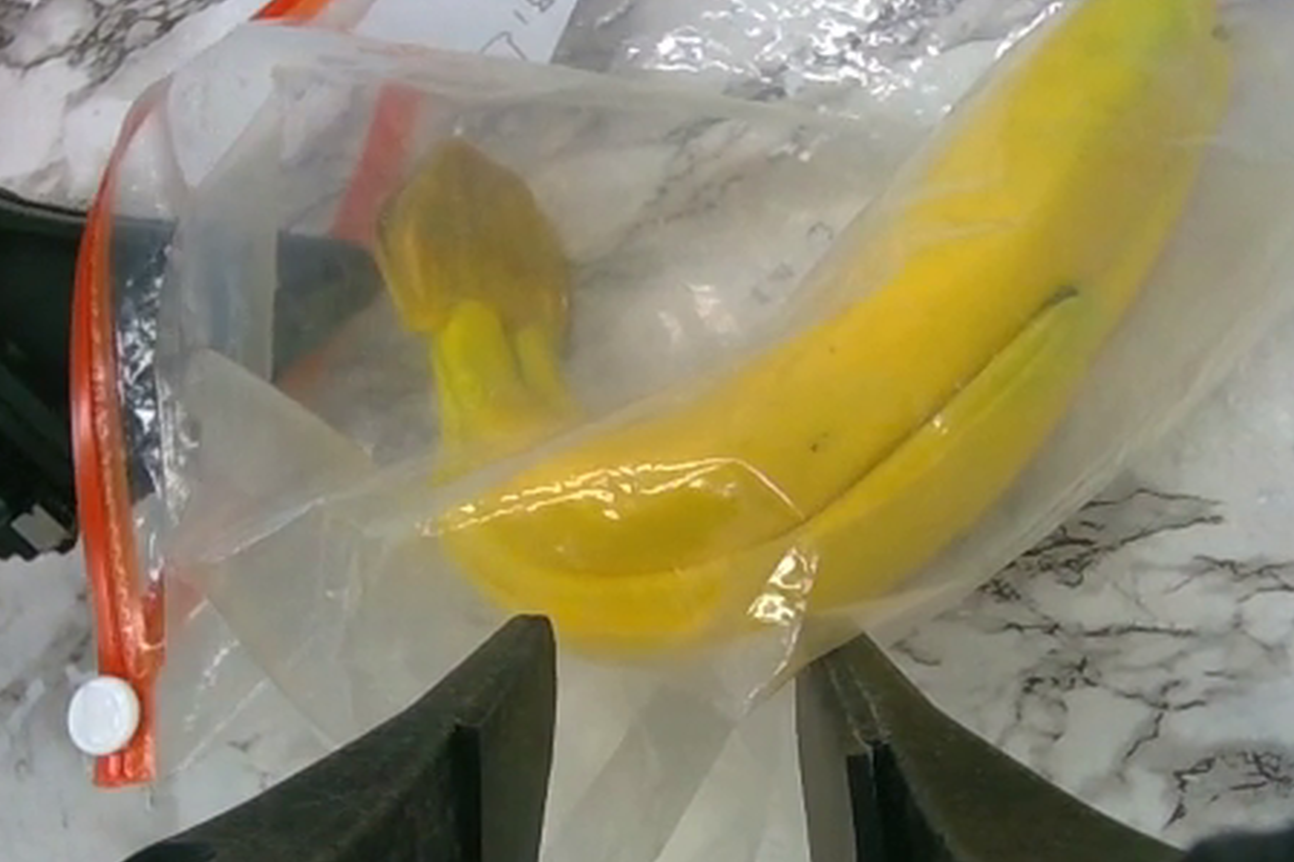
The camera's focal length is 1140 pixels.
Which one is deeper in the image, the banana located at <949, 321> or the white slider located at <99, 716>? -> I think the white slider.
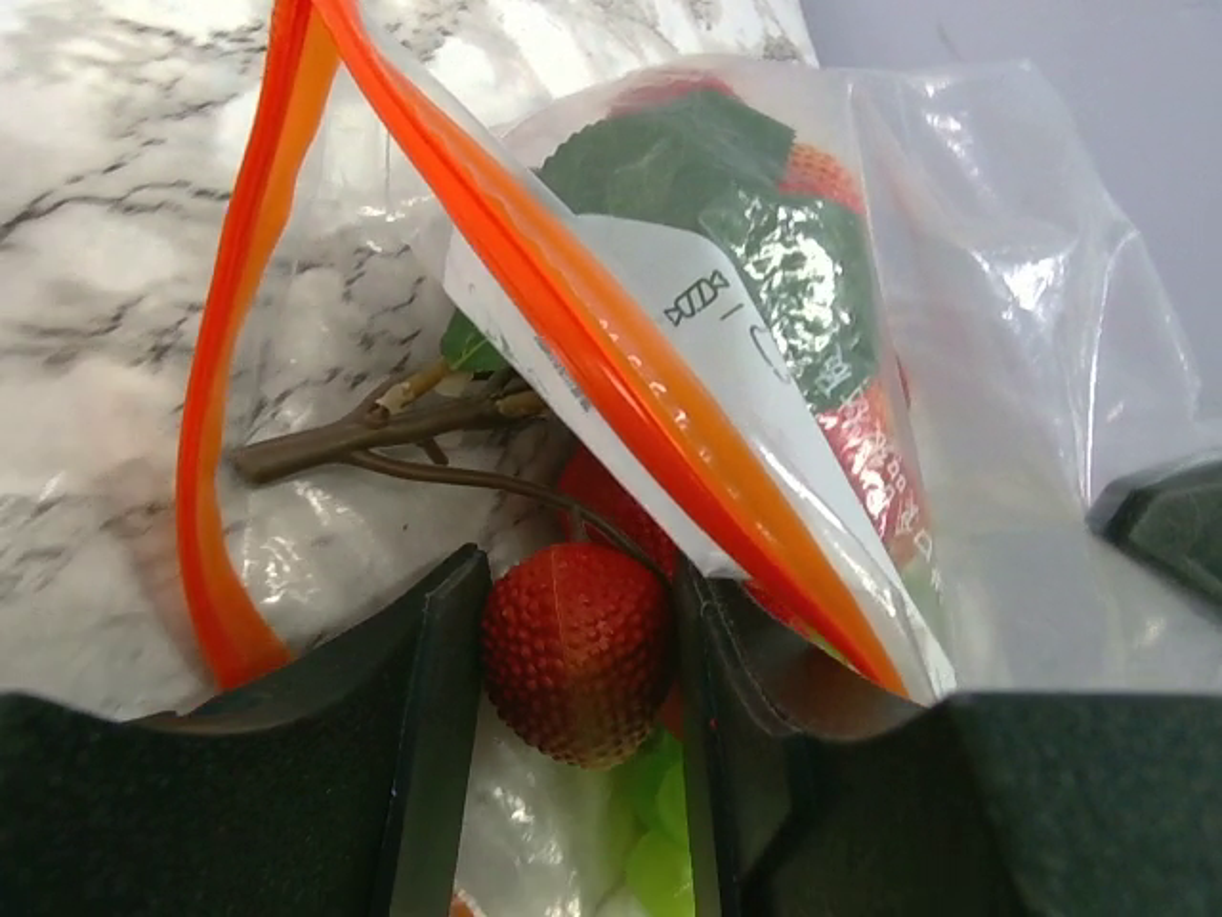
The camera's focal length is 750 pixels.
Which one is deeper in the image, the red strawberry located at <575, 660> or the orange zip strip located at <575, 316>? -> I think the red strawberry.
